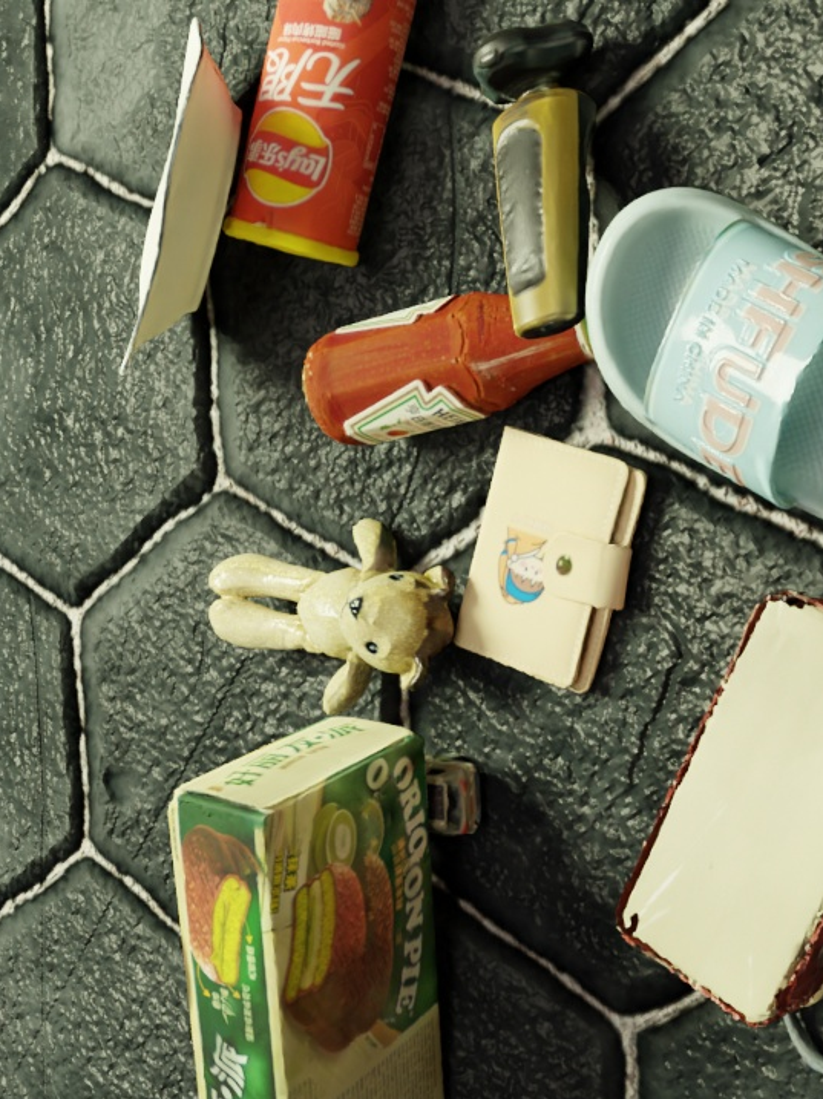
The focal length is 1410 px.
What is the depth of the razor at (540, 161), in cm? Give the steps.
Edges: (532, 26), (532, 338)
True size parallel to the image plane ≈ 14.3 cm
Apparent size = 338 - 26 = 312 px
Distance from the camera = focal length · true size / apparent size = 1410 · 14.3 / 312 = 64.6 cm
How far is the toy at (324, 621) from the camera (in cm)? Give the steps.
Edges: (208, 617), (453, 617)
True size parallel to the image plane ≈ 12.8 cm
Apparent size = 453 - 208 = 245 px
Distance from the camera = focal length · true size / apparent size = 1410 · 12.8 / 245 = 73.7 cm
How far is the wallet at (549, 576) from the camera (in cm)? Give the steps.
Edges: (585, 449), (524, 673)
True size parallel to the image plane ≈ 11.4 cm
Apparent size = √((585 - 524)² + (673 - 449)²) = 232 px
Distance from the camera = focal length · true size / apparent size = 1410 · 11.4 / 232 = 69.3 cm
